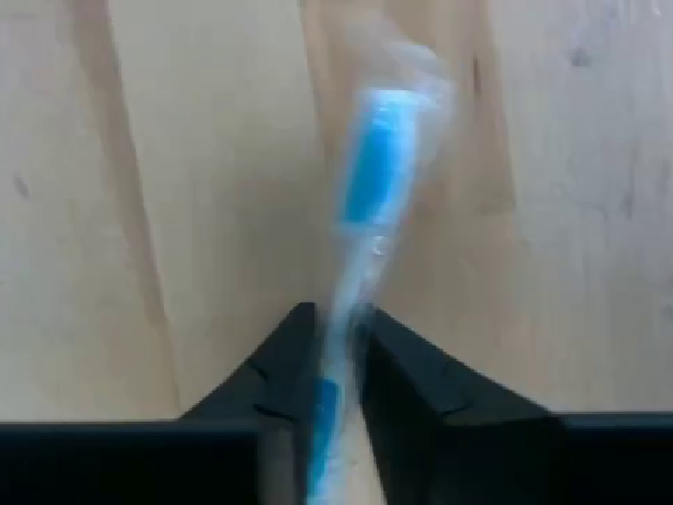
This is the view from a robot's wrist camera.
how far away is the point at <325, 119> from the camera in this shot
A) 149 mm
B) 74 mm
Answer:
B)
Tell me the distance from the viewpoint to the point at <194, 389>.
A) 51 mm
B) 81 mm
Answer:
B)
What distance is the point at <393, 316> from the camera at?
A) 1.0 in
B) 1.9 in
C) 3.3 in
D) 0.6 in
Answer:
C)
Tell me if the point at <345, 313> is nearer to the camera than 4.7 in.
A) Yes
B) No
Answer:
A)
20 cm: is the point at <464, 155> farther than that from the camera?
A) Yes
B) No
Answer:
B)
